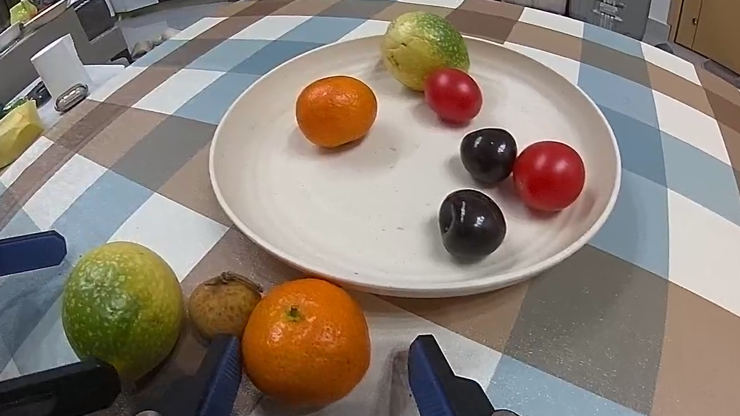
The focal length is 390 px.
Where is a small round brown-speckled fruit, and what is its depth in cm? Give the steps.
Pixel: (221, 304)
Opposite edges: (202, 339), (237, 274)
Apparent span = sqrt((237 - 202)^2 + (339 - 274)^2) = 74 px
Actual span: about 2.6 cm
Depth = focal length * actual span / apparent span = 390 * 2.6 / 74 = 13.7 cm
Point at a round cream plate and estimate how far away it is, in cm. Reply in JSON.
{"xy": [348, 215], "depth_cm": 17.0}
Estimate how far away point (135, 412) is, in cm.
13.2
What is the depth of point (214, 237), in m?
0.181
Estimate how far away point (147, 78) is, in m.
0.335
